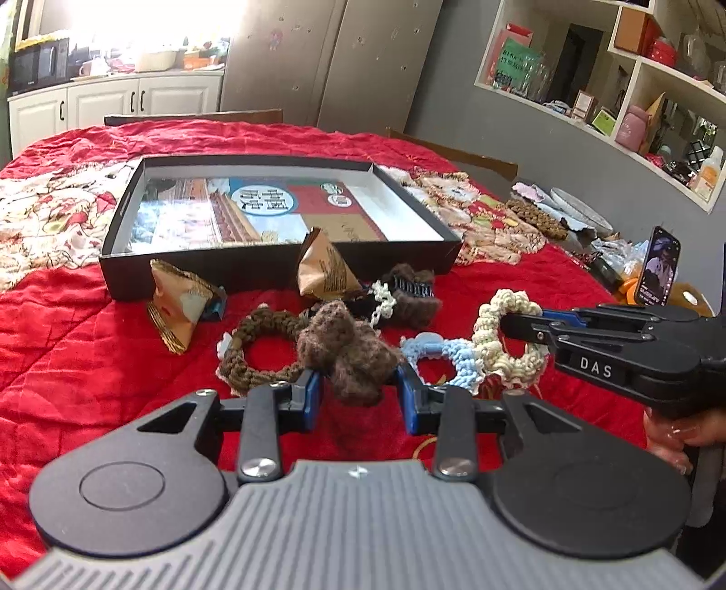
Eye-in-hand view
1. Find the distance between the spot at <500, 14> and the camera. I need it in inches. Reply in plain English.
Relative to the camera, the spot at <500, 14> sits at a depth of 38.8 in.
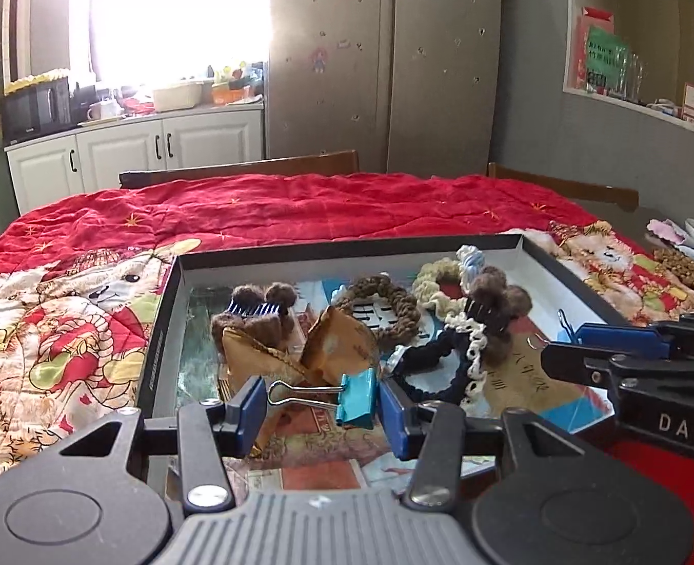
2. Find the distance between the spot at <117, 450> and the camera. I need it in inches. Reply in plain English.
Relative to the camera, the spot at <117, 450> sits at a depth of 2.6 in.
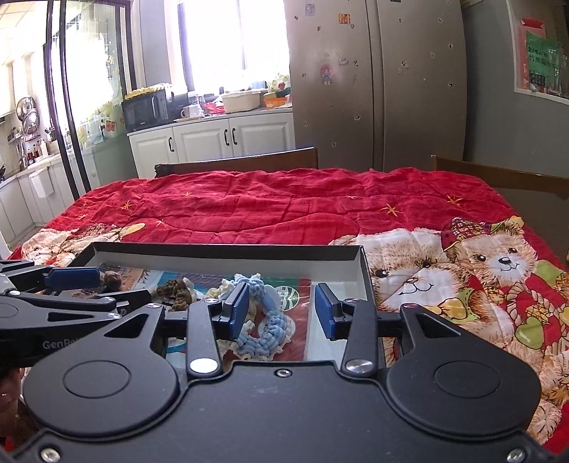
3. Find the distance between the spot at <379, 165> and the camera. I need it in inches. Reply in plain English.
Relative to the camera, the spot at <379, 165> sits at a depth of 48.9 in.
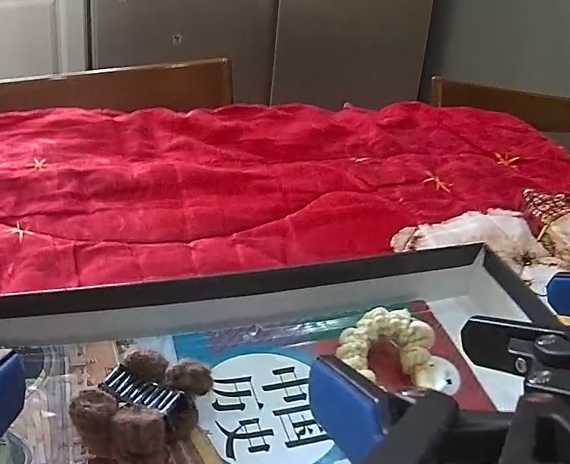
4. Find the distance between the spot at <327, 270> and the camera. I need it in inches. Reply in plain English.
Relative to the camera, the spot at <327, 270> sits at a depth of 12.3 in.
